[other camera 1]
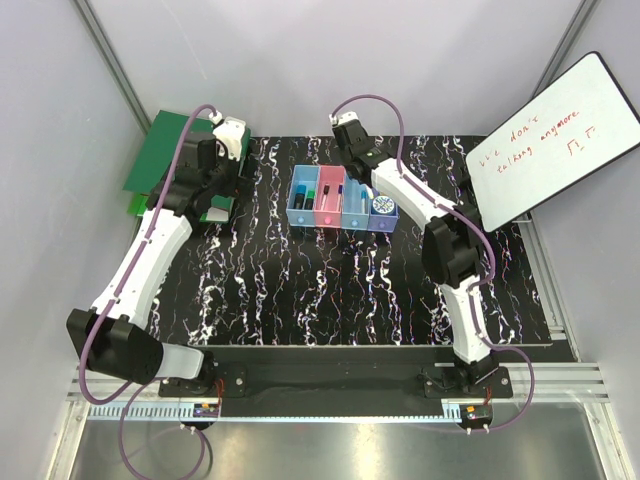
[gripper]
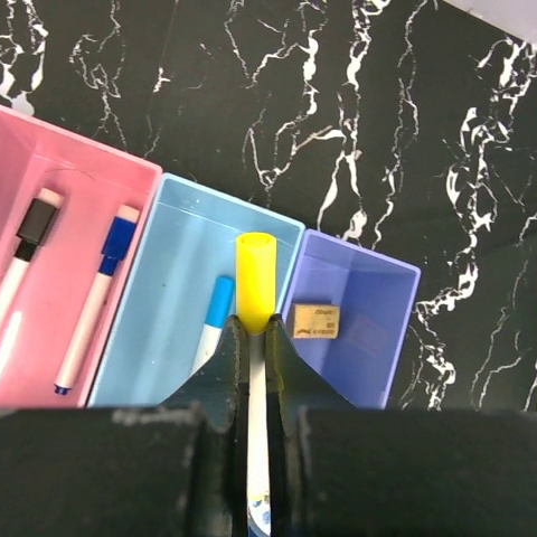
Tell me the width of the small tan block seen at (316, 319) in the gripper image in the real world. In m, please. 0.022 metres.
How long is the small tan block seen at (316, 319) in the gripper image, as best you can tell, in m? 0.032 metres.
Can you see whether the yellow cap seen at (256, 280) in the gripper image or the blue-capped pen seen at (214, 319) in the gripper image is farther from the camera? The blue-capped pen.
